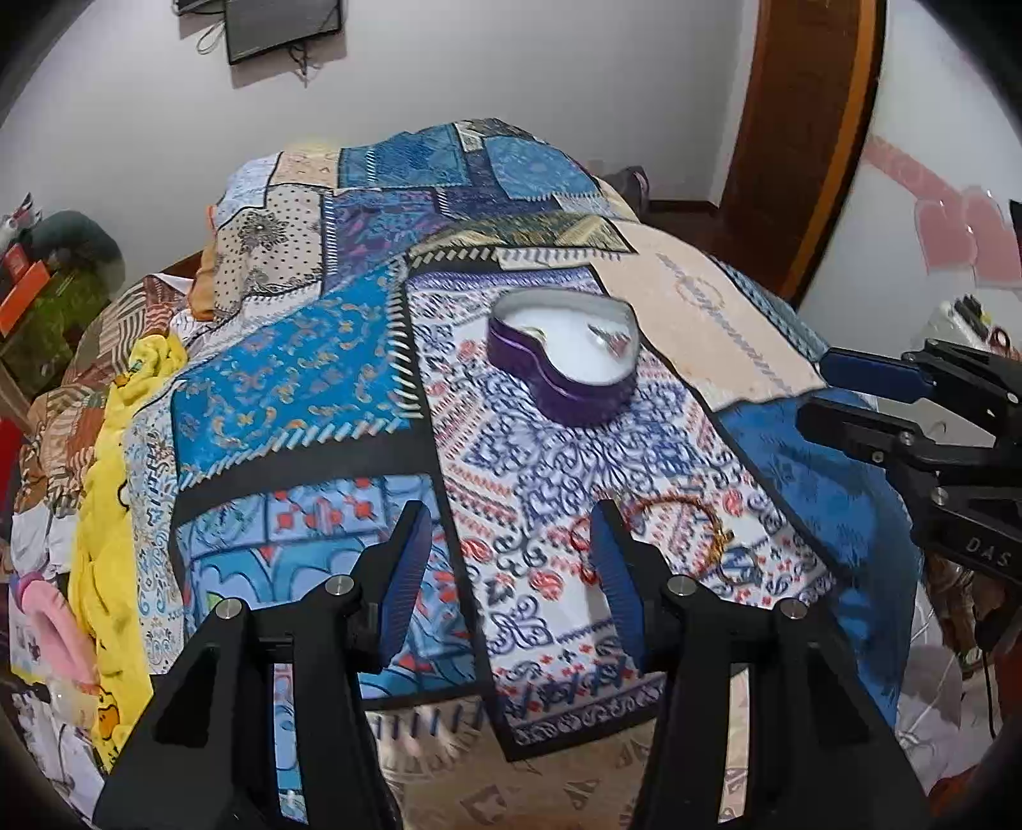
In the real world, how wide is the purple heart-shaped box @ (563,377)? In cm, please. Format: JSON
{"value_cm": 9.2}
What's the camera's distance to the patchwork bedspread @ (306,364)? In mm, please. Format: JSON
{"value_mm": 262}
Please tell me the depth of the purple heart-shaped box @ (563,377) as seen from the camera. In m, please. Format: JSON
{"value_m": 0.204}
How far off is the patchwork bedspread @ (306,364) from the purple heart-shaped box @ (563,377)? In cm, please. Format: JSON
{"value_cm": 18.9}
